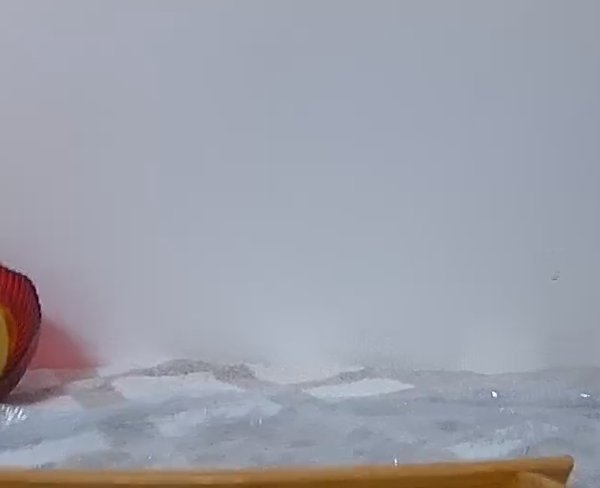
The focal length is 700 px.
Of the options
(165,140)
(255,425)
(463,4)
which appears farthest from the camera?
(165,140)

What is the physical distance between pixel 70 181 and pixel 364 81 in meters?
0.305

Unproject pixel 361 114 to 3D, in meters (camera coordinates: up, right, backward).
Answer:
(0.120, 0.055, -0.640)

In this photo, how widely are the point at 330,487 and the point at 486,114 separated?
1.367ft

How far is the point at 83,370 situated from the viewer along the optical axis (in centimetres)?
69.0

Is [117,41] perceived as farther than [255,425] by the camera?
Yes

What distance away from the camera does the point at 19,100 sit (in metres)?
0.677

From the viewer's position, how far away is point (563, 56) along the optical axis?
1.994 ft

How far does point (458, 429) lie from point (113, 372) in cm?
36.2

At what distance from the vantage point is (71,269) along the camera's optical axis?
2.276ft

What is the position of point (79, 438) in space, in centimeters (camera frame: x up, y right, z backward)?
(-12.8, -15.3, -44.7)

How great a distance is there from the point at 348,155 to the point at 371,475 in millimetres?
378

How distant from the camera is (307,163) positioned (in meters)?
0.652

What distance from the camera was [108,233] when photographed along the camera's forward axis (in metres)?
0.684

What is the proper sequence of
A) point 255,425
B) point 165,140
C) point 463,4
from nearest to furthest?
point 255,425, point 463,4, point 165,140

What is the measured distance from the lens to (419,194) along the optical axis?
0.643 metres

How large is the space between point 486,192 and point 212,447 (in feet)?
1.158

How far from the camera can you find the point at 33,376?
2.141 feet

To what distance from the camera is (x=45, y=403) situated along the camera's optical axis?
55.7 centimetres

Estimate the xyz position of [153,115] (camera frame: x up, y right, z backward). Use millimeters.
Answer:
(126, -143, -663)

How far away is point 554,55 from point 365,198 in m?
0.225

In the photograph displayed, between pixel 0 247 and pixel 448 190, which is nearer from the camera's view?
pixel 448 190
